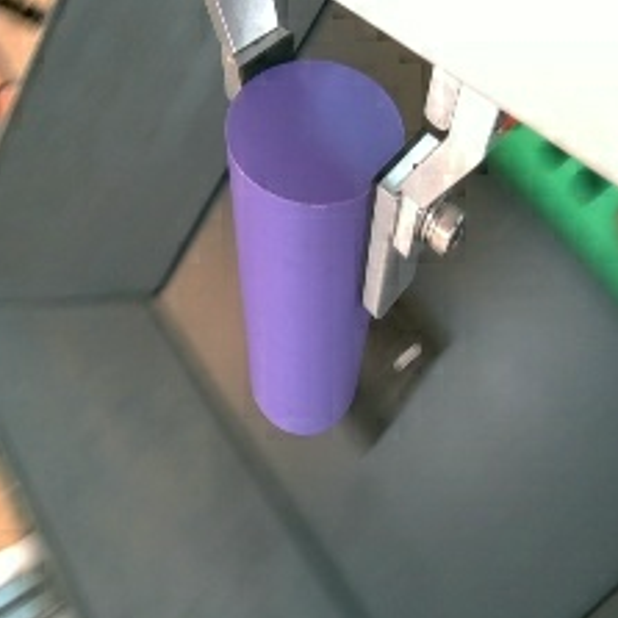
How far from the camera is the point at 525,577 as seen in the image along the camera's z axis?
40.5 cm

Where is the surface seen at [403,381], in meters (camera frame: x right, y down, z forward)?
(0.095, 0.055, 0.439)

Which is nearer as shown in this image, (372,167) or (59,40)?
(372,167)

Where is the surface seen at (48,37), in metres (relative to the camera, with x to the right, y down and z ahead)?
(-0.266, -0.209, 0.433)

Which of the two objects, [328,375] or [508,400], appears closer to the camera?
[328,375]

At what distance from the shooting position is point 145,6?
1.439 ft

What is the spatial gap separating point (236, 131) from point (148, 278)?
0.47m

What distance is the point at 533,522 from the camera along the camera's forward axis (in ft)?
1.32

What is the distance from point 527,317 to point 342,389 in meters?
0.31

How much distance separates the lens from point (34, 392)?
1.597 feet

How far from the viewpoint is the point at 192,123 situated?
19.23 inches

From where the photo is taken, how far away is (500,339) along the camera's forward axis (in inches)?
16.25

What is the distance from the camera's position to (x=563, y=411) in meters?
0.39

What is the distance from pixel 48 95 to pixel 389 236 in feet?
1.57

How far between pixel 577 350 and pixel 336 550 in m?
0.28

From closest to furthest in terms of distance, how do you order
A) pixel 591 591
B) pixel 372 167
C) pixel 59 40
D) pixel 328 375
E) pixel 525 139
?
pixel 372 167
pixel 328 375
pixel 525 139
pixel 591 591
pixel 59 40

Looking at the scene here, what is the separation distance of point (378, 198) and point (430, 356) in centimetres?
34.1

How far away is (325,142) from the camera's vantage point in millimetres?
117

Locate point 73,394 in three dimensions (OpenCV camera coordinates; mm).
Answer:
(-273, 75, 494)

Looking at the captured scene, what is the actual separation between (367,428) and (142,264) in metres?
0.32

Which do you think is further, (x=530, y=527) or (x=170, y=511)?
(x=170, y=511)

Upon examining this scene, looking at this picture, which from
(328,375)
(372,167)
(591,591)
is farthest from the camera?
(591,591)

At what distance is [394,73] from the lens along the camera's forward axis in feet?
1.47
